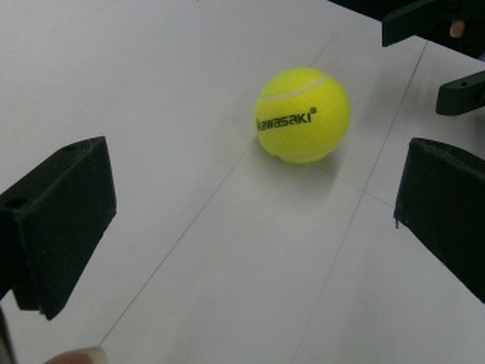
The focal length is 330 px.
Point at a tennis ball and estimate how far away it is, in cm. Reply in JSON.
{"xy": [302, 112], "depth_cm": 20.6}
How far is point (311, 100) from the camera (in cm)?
20.5
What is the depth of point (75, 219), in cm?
7.8
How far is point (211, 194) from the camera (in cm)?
23.0
